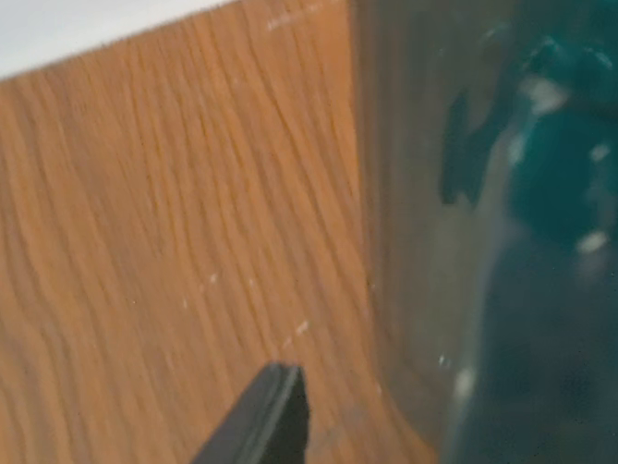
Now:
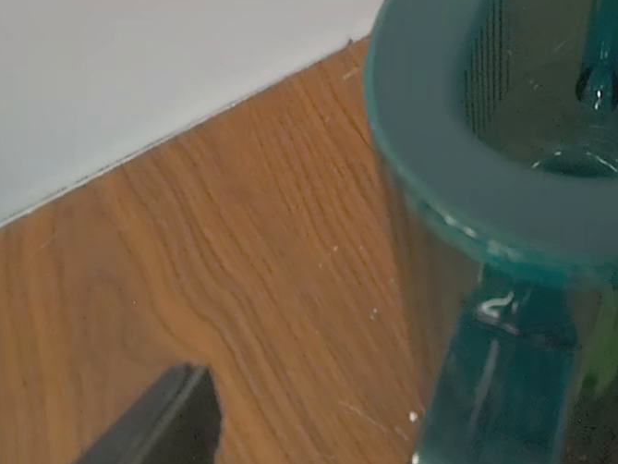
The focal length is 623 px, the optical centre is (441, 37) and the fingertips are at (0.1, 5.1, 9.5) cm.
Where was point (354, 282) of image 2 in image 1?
[232, 337]
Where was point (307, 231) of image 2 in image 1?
[175, 246]
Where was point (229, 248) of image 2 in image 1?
[53, 257]
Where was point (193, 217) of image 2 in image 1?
[11, 202]
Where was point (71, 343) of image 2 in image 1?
out of view
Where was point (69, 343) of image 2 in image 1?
out of view
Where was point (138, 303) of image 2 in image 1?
out of view
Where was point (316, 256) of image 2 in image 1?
[182, 288]
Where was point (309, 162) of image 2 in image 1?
[197, 140]
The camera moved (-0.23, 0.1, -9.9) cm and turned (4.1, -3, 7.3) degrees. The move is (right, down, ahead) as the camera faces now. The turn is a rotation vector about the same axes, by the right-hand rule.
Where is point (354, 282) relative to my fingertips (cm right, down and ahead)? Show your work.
Same point in image 1: (232, 337)
Lens distortion: small
With the camera's turn undone = (232, 337) rotated by (-4.1, 3, -7.3) degrees = (304, 412)
Parallax in y = 412 − 282 = 130 px
Pixels from centre = 412 − 37 = 375 px
Depth = (focal length × move down − pixels from centre × move ahead) ÷ parallax = (623 × 0.1 − 375 × (-9.9)) ÷ 130 = (62.3 − (-3712.5)) ÷ 130 = 3774.8 ÷ 130 = 29.0 cm
Right of the camera ≈ -4.1 cm
Down from the camera ≈ 10.7 cm
Offset = (right, down, depth) − fingertips = (-4.1, 10.7, 29.0) − (0.1, 5.1, 9.5) = (-4.2, 5.6, 19.5) cm
Between the fingers? no
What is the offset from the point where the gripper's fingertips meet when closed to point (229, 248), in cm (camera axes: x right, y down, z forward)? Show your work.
Same point in image 1: (53, 257)
Lens distortion: small
With the camera's turn undone = (53, 257) rotated by (-4.1, 3, -7.3) degrees = (119, 347)
Parallax in x = 119 − 229 = -110 px
Pixels from centre = 119 − 441 = -322 px
Depth = (focal length × move right − pixels from centre × move ahead) ÷ parallax = (623 × (-0.23) − (-322) × (-9.9)) ÷ (-110) = (-143.29 − 3187.8) ÷ (-110) = -3331.09 ÷ (-110) = 30.3 cm
Right of the camera ≈ -10.4 cm
Down from the camera ≈ 9.6 cm
Offset = (right, down, depth) − fingertips = (-10.4, 9.6, 30.3) − (0.1, 5.1, 9.5) = (-10.5, 4.5, 20.8) cm
Between the fingers? no
